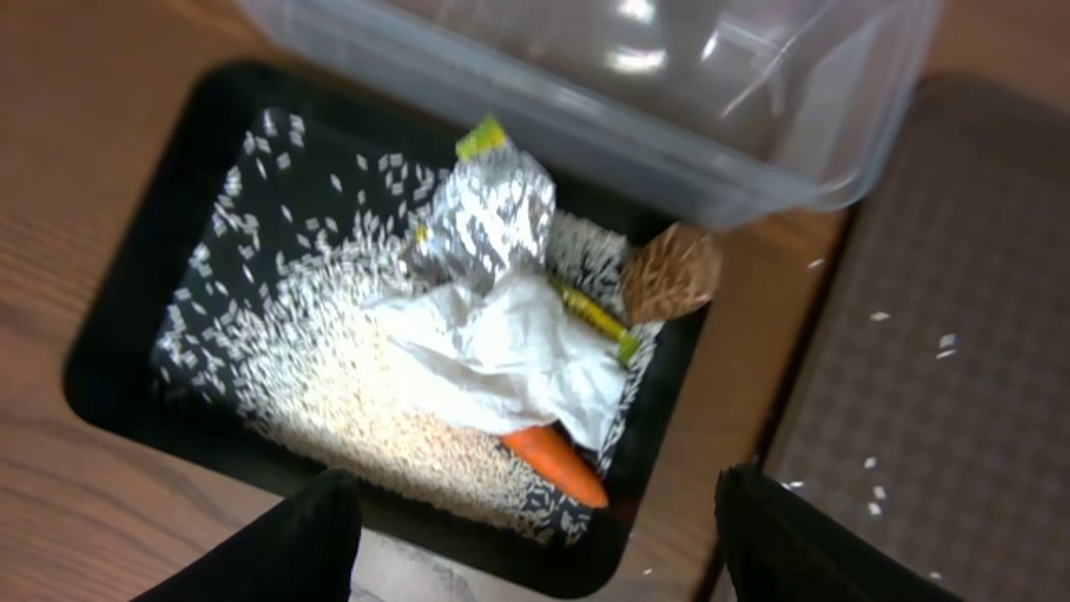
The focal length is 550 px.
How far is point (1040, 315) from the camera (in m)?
0.30
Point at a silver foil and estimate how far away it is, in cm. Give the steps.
Pixel: (485, 239)
Edge pixels: (464, 280), (524, 153)
Size in pixels = √((524 - 464)² + (280 - 153)²) = 140 px
Real size ≈ 7.3 cm
Distance from the camera = focal length · real size / size in pixels = 550 · 7.3 / 140 = 28.7 cm
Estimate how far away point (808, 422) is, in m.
0.29
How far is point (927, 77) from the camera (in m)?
0.31
